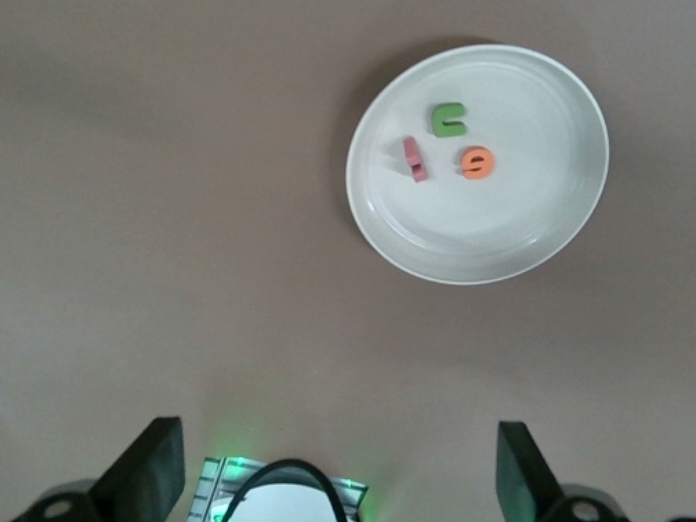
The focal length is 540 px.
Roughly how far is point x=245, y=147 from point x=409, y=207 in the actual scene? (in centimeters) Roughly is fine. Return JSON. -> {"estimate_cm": 14}
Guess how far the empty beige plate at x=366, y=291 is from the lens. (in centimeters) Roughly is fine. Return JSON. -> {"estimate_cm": null}
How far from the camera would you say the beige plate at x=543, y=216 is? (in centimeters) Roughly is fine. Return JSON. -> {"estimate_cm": 43}
